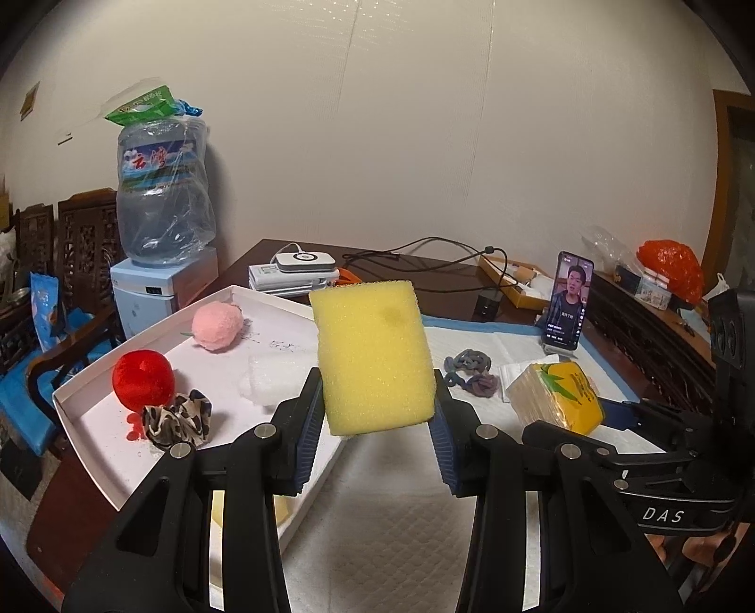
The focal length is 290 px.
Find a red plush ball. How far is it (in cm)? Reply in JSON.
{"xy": [142, 373], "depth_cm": 19.3}
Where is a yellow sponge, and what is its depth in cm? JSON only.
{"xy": [376, 362], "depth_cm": 10.0}
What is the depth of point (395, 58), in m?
0.572
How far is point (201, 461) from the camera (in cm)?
6.6
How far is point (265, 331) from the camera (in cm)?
36.7
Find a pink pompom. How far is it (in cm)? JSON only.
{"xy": [216, 324], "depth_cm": 29.8}
